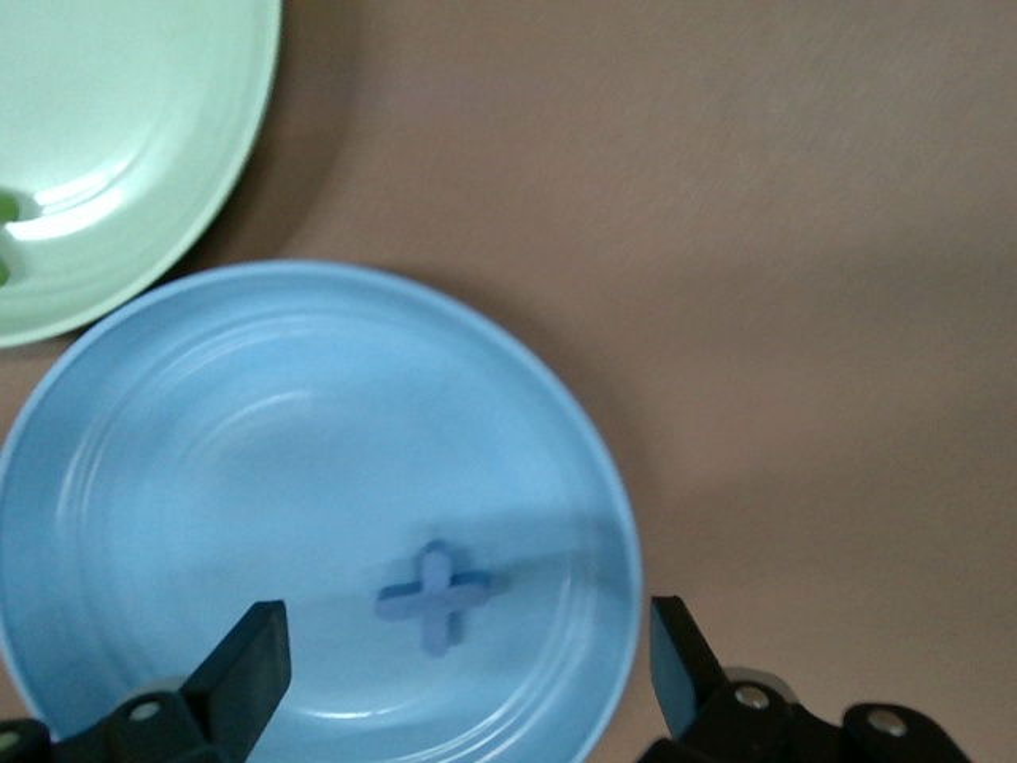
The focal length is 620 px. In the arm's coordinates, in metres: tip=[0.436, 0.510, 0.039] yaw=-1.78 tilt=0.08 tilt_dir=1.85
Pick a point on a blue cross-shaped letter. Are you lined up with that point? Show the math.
Blue cross-shaped letter: pixel (434, 593)
Spot straight below the gripper: (485, 550)
Offset right in the image ≈ -0.015 m
Offset up in the image ≈ -0.010 m
Image right, in the arm's axes = (cos(yaw), sin(yaw)) = (cos(-1.78), sin(-1.78)) = (-0.208, -0.978)
Image up, in the arm's axes = (-sin(yaw), cos(yaw)) = (0.978, -0.208)
Move = offset right * image right + offset up * image up = -0.015 * (-0.208, -0.978) + (-0.010) * (0.978, -0.208) = (-0.007, 0.017) m
New position = tip + move = (0.436, 0.510) + (-0.007, 0.017) = (0.429, 0.527) m
Distance to move = sqrt((-0.007)^2 + 0.017^2) = 0.018 m
Lined up (within 0.02 m)? 0.018 < 0.02, so yes
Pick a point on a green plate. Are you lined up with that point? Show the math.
Green plate: pixel (127, 126)
Spot straight below the gripper: (485, 550)
Offset right in the image ≈ -0.105 m
Offset up in the image ≈ 0.134 m
Image right, in the arm's axes = (cos(yaw), sin(yaw)) = (cos(-1.78), sin(-1.78)) = (-0.208, -0.978)
Image up, in the arm's axes = (-sin(yaw), cos(yaw)) = (0.978, -0.208)
Move = offset right * image right + offset up * image up = -0.105 * (-0.208, -0.978) + 0.134 * (0.978, -0.208) = (0.153, 0.075) m
New position = tip + move = (0.436, 0.510) + (0.153, 0.075) = (0.589, 0.585) m
Distance to move = sqrt(0.153^2 + 0.075^2) = 0.170 m
Lined up (within 0.02 m)? 0.170 >= 0.02, so no
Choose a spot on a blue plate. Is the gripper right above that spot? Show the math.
Blue plate: pixel (239, 445)
Spot straight below the gripper: (485, 550)
Offset right in the image ≈ -0.078 m
Offset up in the image ≈ 0.036 m
Image right, in the arm's axes = (cos(yaw), sin(yaw)) = (cos(-1.78), sin(-1.78)) = (-0.208, -0.978)
Image up, in the arm's axes = (-sin(yaw), cos(yaw)) = (0.978, -0.208)
Move = offset right * image right + offset up * image up = -0.078 * (-0.208, -0.978) + 0.036 * (0.978, -0.208) = (0.051, 0.069) m
New position = tip + move = (0.436, 0.510) + (0.051, 0.069) = (0.487, 0.579) m
Distance to move = sqrt(0.051^2 + 0.069^2) = 0.086 m
Lined up (within 0.02 m)? 0.086 >= 0.02, so no
